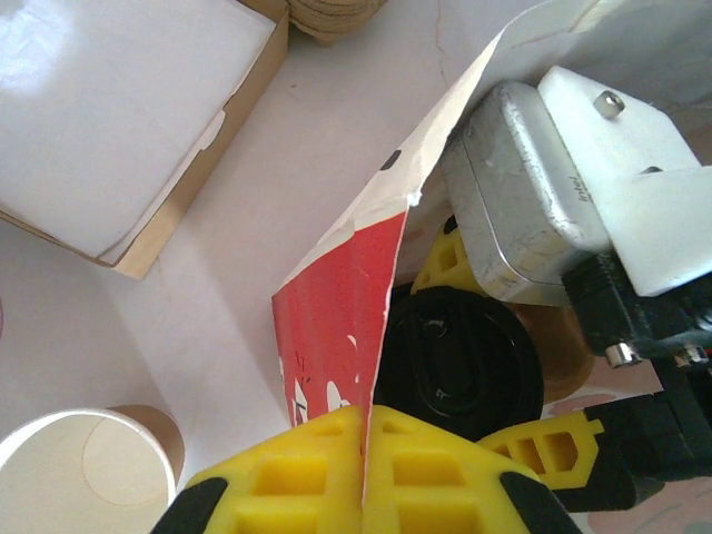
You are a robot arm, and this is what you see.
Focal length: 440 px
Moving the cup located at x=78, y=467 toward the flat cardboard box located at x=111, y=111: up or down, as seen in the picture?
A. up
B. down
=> A.
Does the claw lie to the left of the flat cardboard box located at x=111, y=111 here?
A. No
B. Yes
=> A.
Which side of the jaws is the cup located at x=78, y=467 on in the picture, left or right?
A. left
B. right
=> A.
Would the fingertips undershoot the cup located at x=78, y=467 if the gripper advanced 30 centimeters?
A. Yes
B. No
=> B.
